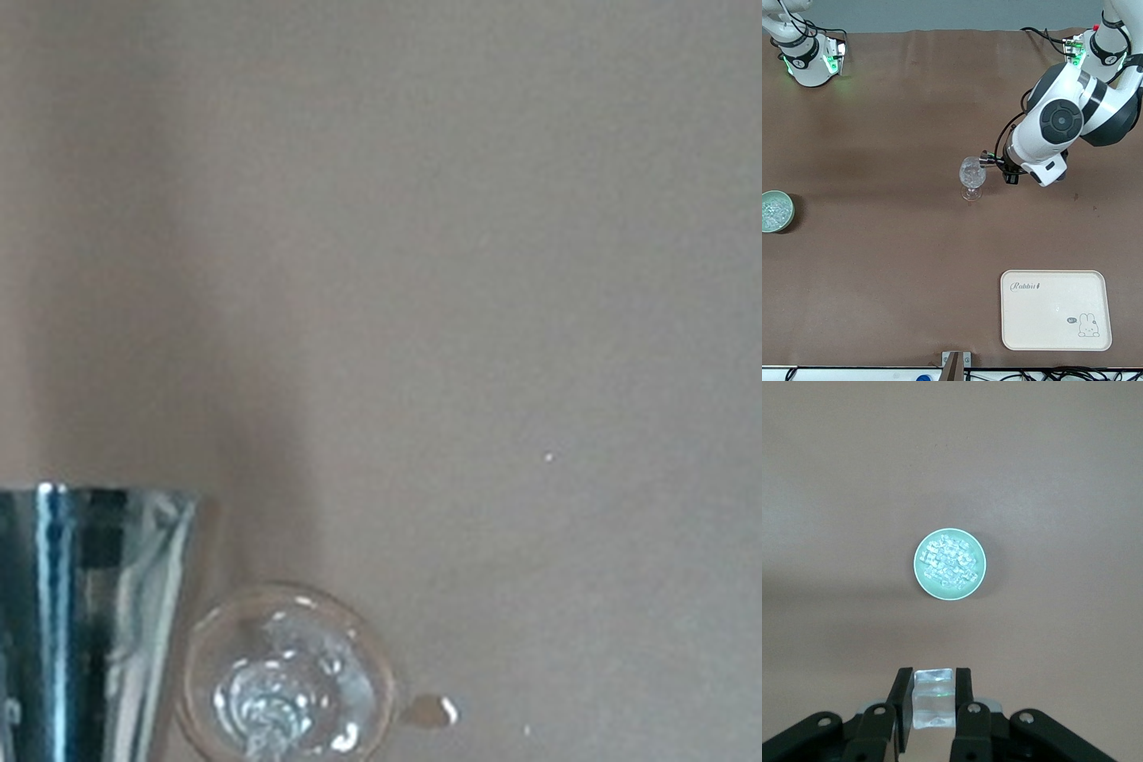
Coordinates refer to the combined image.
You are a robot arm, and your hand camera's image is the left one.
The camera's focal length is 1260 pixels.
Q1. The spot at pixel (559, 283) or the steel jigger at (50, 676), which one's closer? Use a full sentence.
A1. From the camera's viewpoint, the closer of the steel jigger at (50, 676) and the spot at pixel (559, 283) is the steel jigger at (50, 676).

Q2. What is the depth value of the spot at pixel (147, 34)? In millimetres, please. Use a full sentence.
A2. The camera is separated from the spot at pixel (147, 34) by 349 millimetres.

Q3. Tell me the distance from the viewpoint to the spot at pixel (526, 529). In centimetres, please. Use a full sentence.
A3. The distance between the lens and the spot at pixel (526, 529) is 37.2 centimetres.

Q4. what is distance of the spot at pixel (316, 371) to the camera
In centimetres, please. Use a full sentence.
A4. From the viewpoint of this photo, the spot at pixel (316, 371) is 36.6 centimetres away.

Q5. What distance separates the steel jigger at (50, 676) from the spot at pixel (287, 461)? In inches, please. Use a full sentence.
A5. The actual distance between the steel jigger at (50, 676) and the spot at pixel (287, 461) is close to 9.4 inches.

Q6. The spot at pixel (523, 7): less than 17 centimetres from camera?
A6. No

